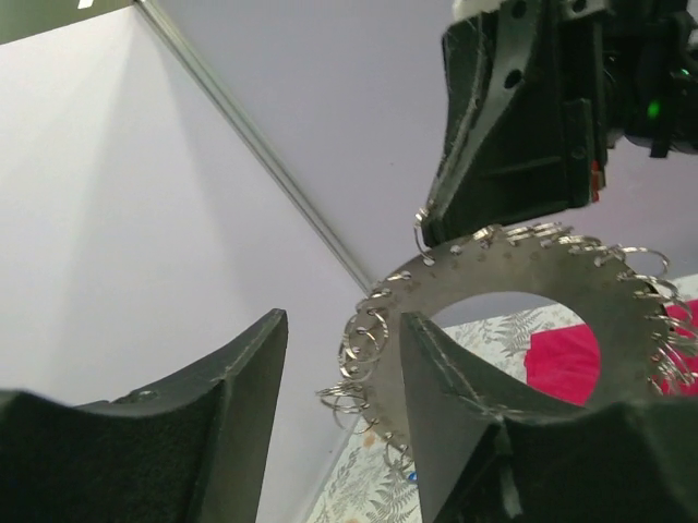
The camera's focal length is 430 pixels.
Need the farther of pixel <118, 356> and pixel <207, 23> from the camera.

pixel <207, 23>

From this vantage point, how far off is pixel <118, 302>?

67.4 cm

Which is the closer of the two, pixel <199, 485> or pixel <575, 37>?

pixel <199, 485>

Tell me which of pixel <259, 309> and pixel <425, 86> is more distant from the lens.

pixel <259, 309>

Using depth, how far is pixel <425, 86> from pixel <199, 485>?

75.3 cm

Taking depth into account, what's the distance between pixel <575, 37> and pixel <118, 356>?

70.0 cm

